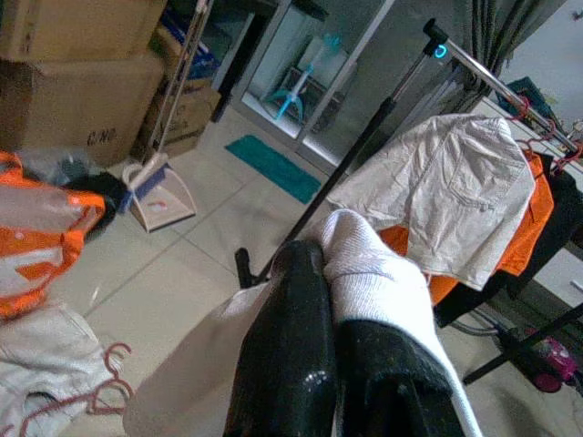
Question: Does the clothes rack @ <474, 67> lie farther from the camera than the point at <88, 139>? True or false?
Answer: False.

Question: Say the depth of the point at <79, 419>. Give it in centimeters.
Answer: 72.1 cm.

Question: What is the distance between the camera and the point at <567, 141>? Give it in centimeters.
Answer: 104.7 cm.

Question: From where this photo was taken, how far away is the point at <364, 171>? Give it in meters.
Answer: 1.095 m.

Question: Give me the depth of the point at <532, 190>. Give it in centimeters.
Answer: 95.3 cm.

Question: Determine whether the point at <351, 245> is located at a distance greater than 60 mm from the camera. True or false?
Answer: True.

